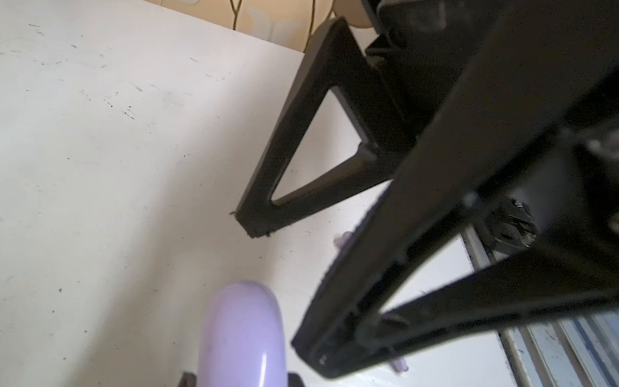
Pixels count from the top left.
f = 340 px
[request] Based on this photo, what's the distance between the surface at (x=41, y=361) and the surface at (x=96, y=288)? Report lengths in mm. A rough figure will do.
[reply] Around 40 mm.
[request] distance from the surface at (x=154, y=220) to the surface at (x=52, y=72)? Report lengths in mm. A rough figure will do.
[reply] It comes to 217 mm.
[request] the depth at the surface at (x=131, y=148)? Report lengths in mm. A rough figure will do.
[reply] It's roughly 252 mm from the lens.
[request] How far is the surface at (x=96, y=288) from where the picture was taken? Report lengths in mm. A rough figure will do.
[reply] Around 161 mm.
